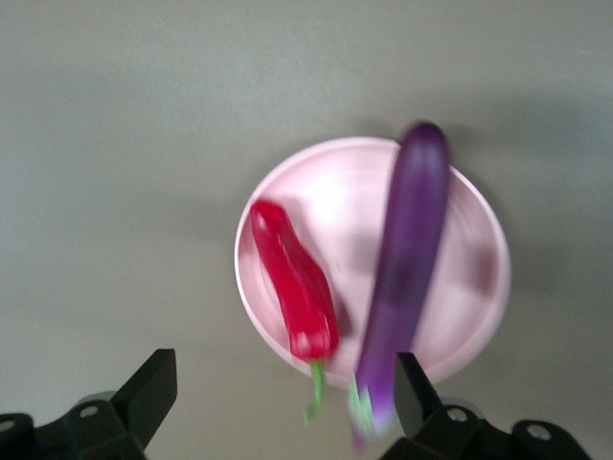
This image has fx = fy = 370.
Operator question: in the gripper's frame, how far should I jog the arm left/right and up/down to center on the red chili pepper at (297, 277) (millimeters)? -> right by 2 mm, then up by 23 mm
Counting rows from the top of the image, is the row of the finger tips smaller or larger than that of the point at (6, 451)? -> smaller
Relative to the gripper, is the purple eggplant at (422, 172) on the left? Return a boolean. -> false
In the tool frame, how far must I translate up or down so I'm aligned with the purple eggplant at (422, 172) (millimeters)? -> up by 93 mm
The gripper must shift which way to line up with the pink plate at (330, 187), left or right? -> right
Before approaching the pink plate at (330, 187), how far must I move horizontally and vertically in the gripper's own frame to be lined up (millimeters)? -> right by 26 mm, then up by 87 mm
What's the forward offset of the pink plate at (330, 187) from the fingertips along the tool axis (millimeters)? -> 122 mm
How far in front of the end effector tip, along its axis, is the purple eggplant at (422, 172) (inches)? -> 2.2 in
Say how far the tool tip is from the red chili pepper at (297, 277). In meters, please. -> 0.105 m
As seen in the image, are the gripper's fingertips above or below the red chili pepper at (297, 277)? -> below
